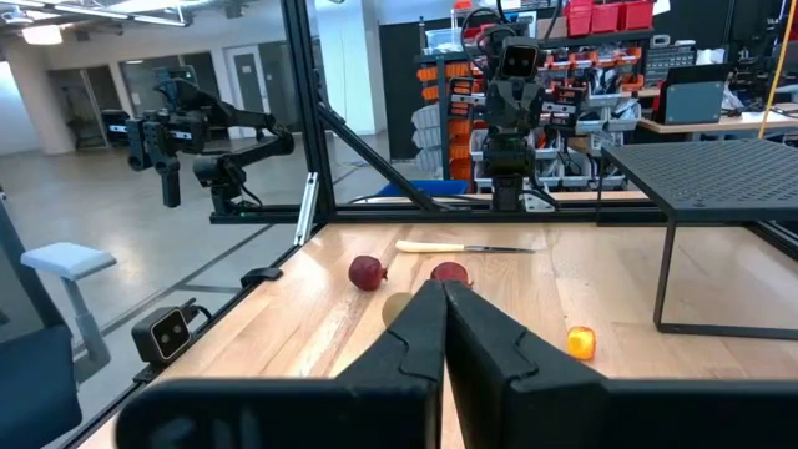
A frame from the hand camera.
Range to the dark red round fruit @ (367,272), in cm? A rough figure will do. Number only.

54

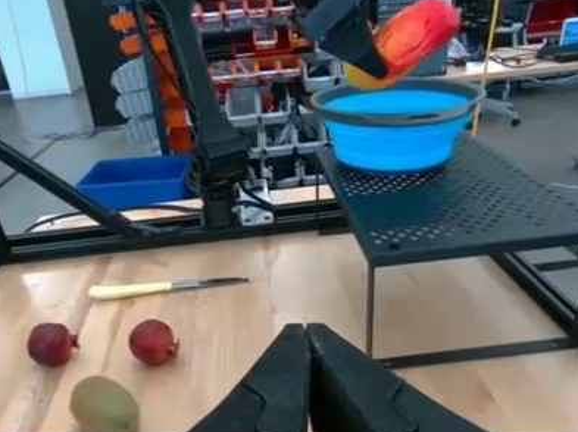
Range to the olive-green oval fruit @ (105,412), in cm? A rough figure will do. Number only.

41

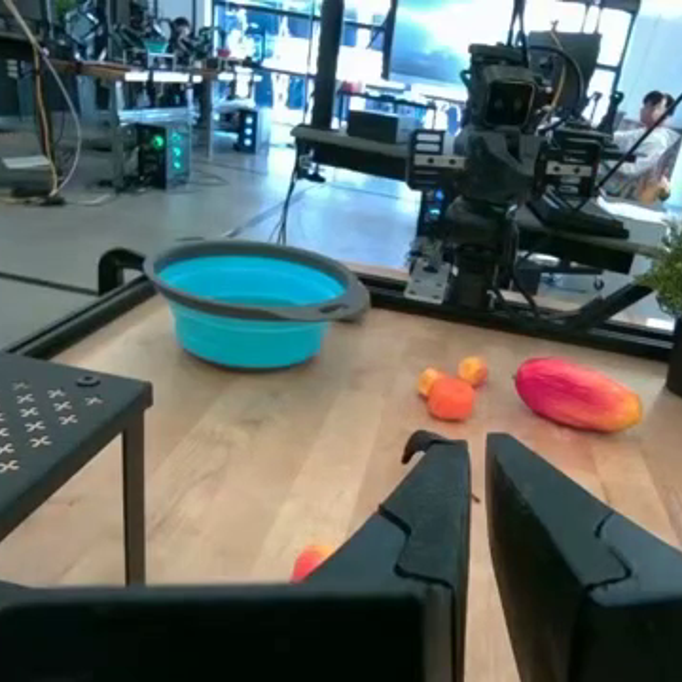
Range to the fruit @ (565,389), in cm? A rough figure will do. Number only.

56

